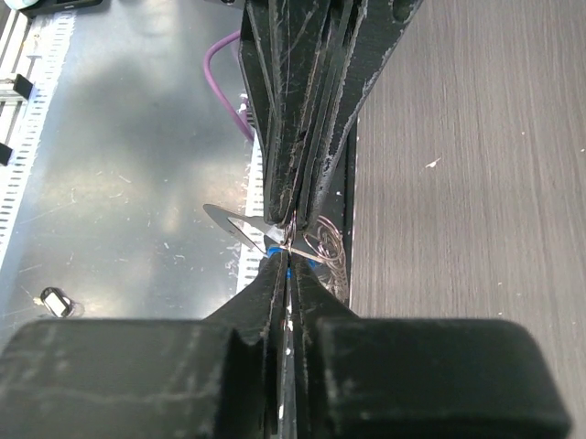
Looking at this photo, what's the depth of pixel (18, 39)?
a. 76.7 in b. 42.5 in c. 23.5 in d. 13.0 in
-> c
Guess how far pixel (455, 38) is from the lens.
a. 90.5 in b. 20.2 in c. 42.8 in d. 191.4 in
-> b
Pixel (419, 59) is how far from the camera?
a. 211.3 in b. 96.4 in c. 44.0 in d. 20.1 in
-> d
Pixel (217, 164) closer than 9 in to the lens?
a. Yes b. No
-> b
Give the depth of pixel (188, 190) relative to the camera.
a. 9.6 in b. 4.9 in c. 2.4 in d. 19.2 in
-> d
